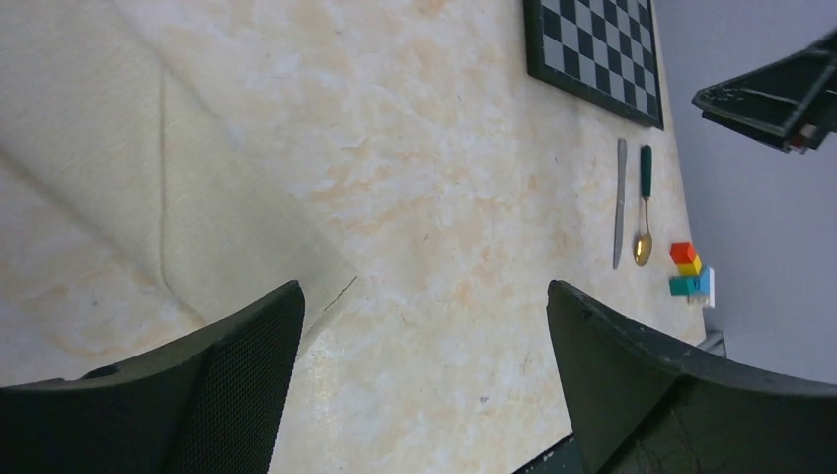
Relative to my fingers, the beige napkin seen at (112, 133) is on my left.
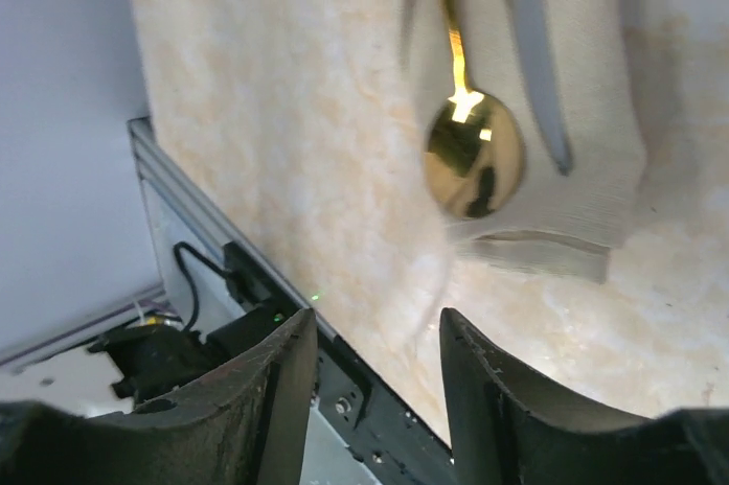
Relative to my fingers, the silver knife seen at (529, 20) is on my right.
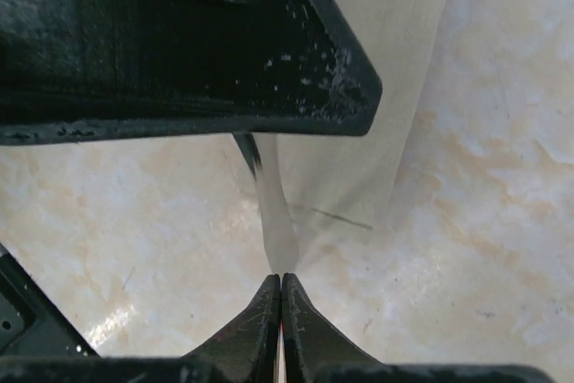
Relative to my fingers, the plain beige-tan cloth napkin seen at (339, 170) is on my right.
